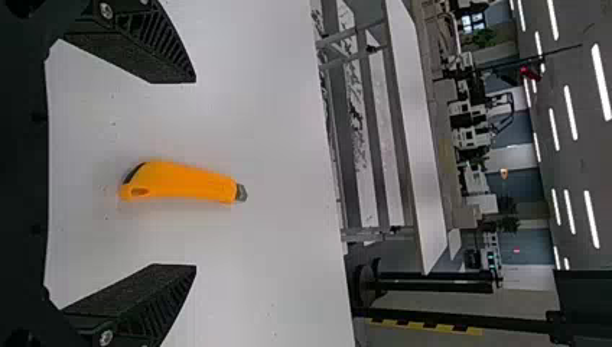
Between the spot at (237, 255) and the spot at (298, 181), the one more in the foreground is the spot at (237, 255).
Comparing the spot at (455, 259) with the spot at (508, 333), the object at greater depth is the spot at (455, 259).
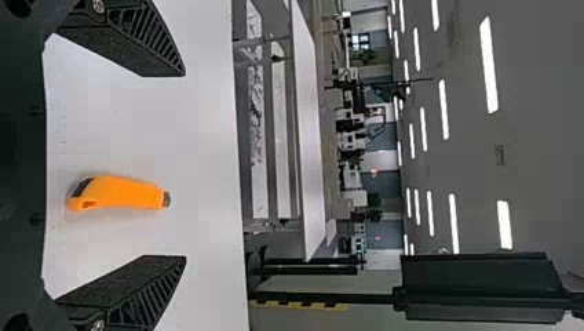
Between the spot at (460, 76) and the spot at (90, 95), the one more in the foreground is the spot at (90, 95).
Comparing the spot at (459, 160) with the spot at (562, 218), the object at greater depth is the spot at (459, 160).
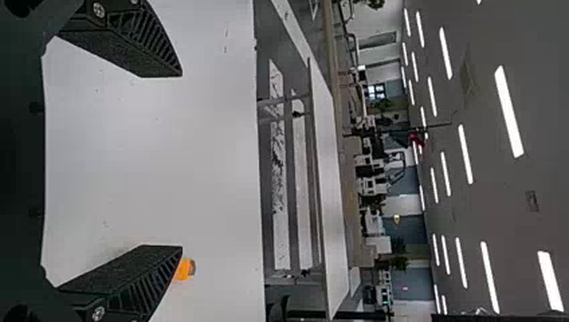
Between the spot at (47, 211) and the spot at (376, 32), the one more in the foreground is the spot at (47, 211).
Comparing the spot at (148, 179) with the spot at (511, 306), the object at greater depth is the spot at (511, 306).
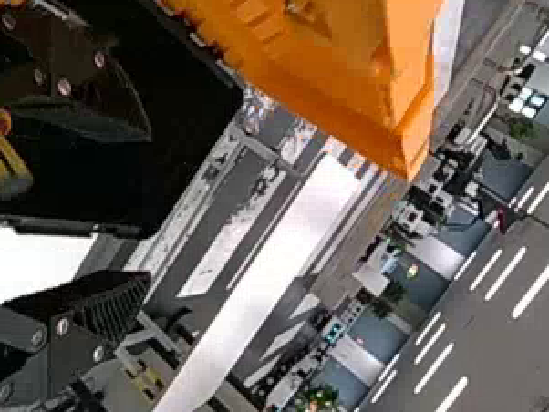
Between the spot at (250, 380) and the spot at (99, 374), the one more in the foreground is the spot at (99, 374).
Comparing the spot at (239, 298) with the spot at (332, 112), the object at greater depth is the spot at (239, 298).
